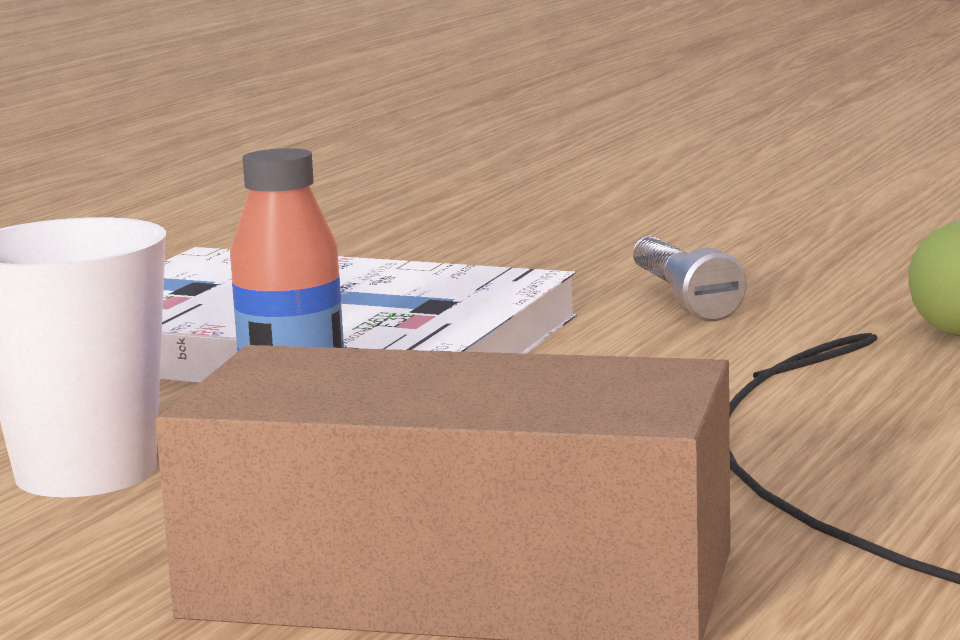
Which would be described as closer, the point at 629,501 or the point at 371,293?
the point at 629,501

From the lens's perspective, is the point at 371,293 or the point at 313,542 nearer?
the point at 313,542

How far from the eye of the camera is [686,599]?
66.5 centimetres

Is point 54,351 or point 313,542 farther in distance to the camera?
point 54,351

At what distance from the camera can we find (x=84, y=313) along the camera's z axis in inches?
32.00

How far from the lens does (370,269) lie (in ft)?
3.618

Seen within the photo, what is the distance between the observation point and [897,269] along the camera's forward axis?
115.3cm

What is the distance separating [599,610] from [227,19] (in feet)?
6.233

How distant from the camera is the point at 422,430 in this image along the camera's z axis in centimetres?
67.1

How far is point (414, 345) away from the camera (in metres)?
0.954

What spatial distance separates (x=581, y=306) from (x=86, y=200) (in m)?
0.489

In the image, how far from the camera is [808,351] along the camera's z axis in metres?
0.991

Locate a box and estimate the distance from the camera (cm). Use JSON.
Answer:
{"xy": [450, 493], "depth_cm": 67.5}

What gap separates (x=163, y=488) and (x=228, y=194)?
2.483 feet

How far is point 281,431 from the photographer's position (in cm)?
68.4

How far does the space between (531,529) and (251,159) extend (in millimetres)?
251

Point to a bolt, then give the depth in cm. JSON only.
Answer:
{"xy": [695, 277], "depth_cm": 105.0}

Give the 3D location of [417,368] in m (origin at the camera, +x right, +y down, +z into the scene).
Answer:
(-0.023, 0.018, 0.738)

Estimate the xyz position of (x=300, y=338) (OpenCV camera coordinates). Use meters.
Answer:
(-0.078, 0.008, 0.852)
